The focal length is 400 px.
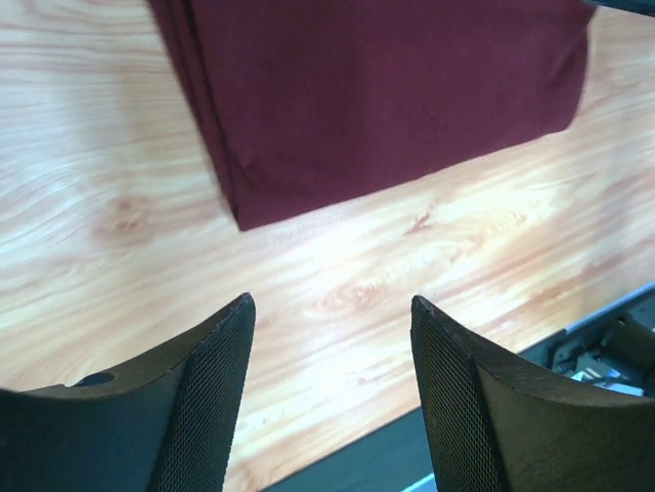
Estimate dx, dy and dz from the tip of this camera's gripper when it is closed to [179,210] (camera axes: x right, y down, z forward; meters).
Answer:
(-0.085, -0.042, 0.071)

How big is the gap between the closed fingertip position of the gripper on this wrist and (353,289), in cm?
14.9

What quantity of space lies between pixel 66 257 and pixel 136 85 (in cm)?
9.6

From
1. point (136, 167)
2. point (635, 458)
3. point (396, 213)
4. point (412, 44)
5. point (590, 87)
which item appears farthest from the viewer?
point (590, 87)

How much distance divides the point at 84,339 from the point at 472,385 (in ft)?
0.75

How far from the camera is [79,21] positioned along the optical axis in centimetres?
16.9

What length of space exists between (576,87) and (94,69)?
31.1 cm

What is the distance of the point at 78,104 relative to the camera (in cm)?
18.1

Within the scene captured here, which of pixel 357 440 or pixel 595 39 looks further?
pixel 357 440

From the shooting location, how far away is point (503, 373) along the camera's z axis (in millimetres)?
77

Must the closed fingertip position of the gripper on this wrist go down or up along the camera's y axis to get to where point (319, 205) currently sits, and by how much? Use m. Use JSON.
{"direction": "up", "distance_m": 0.047}

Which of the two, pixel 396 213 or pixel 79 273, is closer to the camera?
pixel 79 273

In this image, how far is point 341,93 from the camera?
222 mm

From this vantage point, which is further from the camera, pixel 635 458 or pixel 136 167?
pixel 136 167

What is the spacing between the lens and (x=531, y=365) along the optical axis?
0.08 meters

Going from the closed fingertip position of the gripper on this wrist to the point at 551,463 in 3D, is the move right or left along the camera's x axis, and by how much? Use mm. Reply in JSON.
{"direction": "right", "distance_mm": 32}

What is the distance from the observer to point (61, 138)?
0.18 meters

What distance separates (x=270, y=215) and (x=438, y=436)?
0.16m

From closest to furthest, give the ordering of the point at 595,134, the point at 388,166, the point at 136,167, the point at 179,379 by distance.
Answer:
the point at 179,379
the point at 136,167
the point at 388,166
the point at 595,134

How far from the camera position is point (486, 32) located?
0.25 m

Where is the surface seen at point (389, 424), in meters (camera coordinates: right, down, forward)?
(0.054, 0.171, 0.388)

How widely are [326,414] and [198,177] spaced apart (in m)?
0.23

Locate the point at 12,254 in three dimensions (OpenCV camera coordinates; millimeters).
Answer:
(-159, 3, 195)

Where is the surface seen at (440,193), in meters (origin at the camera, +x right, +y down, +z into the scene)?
(0.078, -0.041, 0.293)

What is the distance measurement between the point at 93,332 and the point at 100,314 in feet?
0.04

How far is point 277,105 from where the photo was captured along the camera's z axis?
0.21 meters

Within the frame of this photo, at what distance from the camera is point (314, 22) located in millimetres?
202
